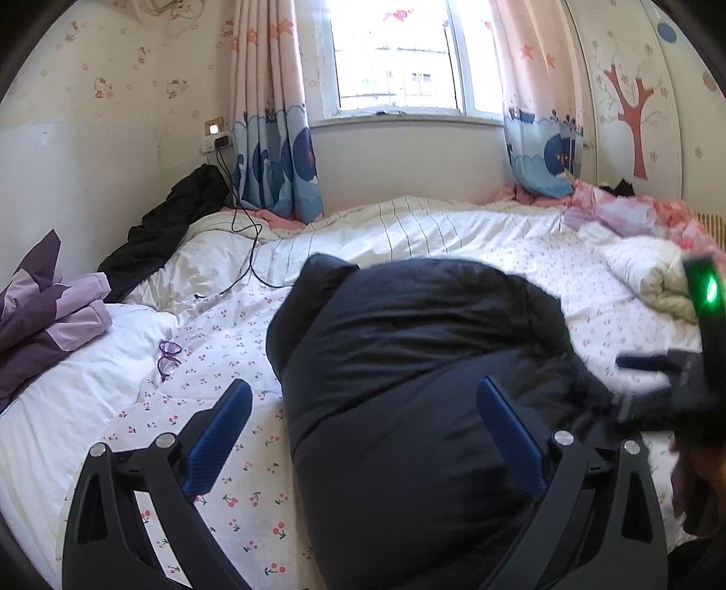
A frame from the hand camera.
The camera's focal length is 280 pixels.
what depth is the surface at [488, 292] at
Answer in cm. Just the number.
Answer: 21.4
Find a folded black puffer jacket and give the pixel.
Answer: [408, 362]
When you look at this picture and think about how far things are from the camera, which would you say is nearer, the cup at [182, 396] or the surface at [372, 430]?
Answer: No cup in this image.
